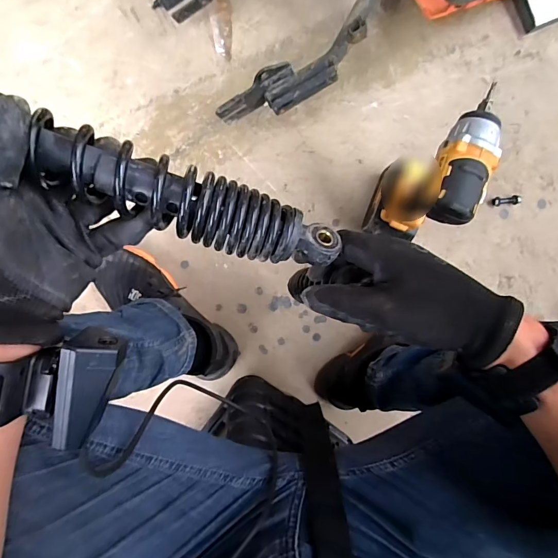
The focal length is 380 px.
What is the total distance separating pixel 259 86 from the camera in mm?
546

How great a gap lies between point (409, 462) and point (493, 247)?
0.482 metres

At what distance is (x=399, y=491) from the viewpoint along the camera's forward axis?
0.343m

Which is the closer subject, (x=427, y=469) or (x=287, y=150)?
(x=427, y=469)

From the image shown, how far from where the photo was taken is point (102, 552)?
0.289m

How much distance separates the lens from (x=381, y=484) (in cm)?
35.1

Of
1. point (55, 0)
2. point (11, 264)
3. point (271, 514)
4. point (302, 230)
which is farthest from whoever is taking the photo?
point (55, 0)

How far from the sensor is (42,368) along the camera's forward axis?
22.1 centimetres

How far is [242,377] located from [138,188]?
0.477 metres

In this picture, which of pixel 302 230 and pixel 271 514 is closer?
pixel 302 230

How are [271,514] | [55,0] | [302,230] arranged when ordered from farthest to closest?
[55,0] → [271,514] → [302,230]

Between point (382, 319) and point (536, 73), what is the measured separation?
2.325 feet

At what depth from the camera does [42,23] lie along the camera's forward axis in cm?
62.7

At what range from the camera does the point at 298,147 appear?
2.171 feet

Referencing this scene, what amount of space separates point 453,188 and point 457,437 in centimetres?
25.2

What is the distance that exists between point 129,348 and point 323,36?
1.951 ft

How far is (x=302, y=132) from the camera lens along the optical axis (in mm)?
661

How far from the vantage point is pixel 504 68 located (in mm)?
677

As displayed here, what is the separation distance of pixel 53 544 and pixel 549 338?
363 millimetres

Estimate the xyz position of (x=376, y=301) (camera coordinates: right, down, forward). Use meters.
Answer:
(0.068, 0.016, 0.265)

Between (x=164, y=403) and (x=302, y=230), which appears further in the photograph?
(x=164, y=403)

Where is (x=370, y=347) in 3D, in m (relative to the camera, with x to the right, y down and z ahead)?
(0.142, 0.106, 0.588)

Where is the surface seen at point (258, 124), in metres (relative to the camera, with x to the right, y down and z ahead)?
(-0.034, -0.262, 0.652)
